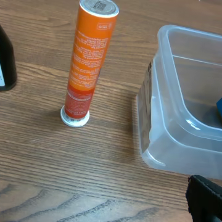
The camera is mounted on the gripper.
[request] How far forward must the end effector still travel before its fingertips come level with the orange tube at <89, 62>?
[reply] 3.4 inches.
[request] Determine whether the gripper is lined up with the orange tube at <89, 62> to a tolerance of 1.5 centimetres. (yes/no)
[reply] No.
